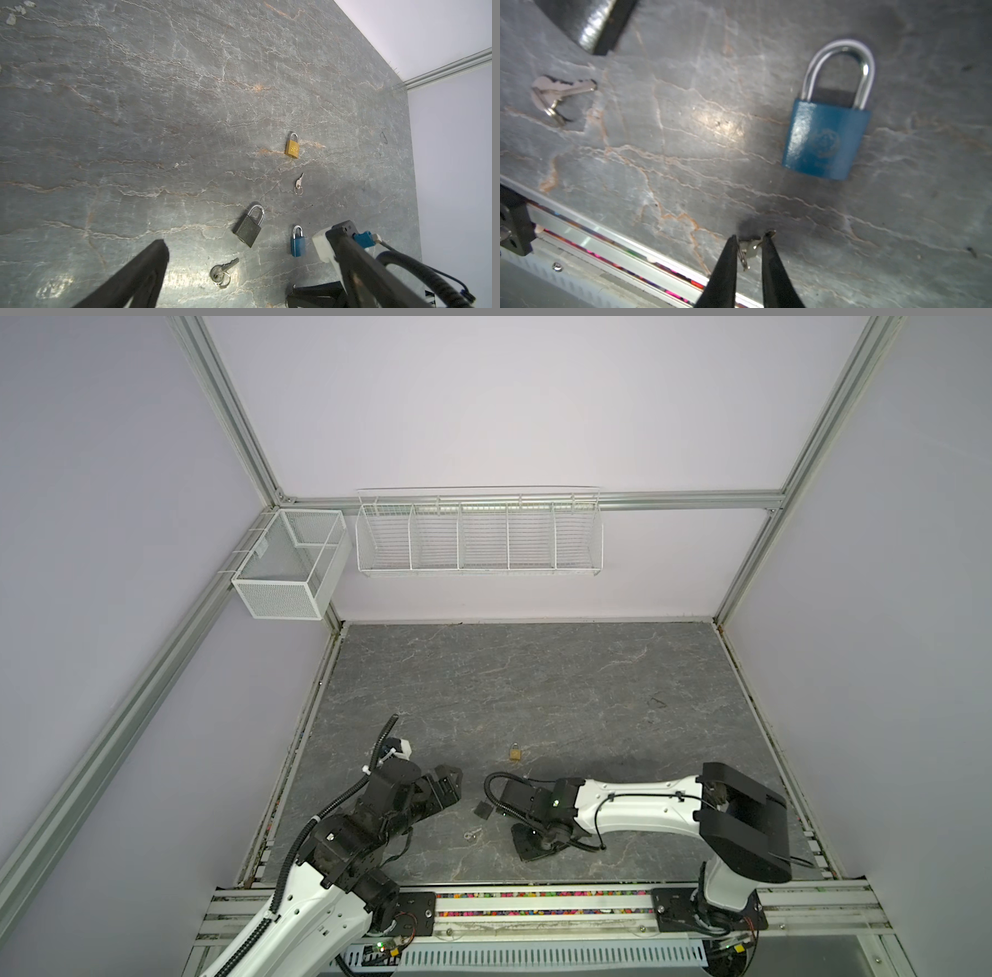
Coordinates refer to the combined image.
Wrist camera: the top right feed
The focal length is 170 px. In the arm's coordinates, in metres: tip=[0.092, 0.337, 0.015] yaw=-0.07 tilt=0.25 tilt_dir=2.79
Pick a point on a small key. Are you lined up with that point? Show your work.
Small key: at (748, 251)
Spot straight below the gripper: (749, 239)
Error right in the picture ≈ 0.000 m
Error up in the picture ≈ -0.008 m
Picture right, in the arm's axes = (cos(yaw), sin(yaw)) = (cos(-0.07), sin(-0.07)) = (0.998, -0.070)
Picture up, in the arm's axes = (-sin(yaw), cos(yaw)) = (0.070, 0.998)
Move = error right × picture right + error up × picture up = 0.000 × (0.998, -0.070) + (-0.008) × (0.070, 0.998) = (-0.001, -0.008) m
Goal = tip + move = (0.092, 0.337) + (-0.001, -0.008) = (0.091, 0.329) m
Distance to move = √((-0.001)² + (-0.008)²) = 0.008 m
Lined up (within 0.02 m)? 0.008 < 0.02, so yes
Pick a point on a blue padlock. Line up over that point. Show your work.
Blue padlock: at (827, 138)
Spot straight below the gripper: (749, 239)
Error right in the picture ≈ 0.030 m
Error up in the picture ≈ 0.063 m
Picture right, in the arm's axes = (cos(yaw), sin(yaw)) = (cos(-0.07), sin(-0.07)) = (0.998, -0.070)
Picture up, in the arm's axes = (-sin(yaw), cos(yaw)) = (0.070, 0.998)
Move = error right × picture right + error up × picture up = 0.030 × (0.998, -0.070) + 0.063 × (0.070, 0.998) = (0.034, 0.061) m
Goal = tip + move = (0.092, 0.337) + (0.034, 0.061) = (0.126, 0.398) m
Distance to move = √(0.034² + 0.061²) = 0.070 m
Lined up already (within 0.02 m)? 0.070 ≥ 0.02, so no
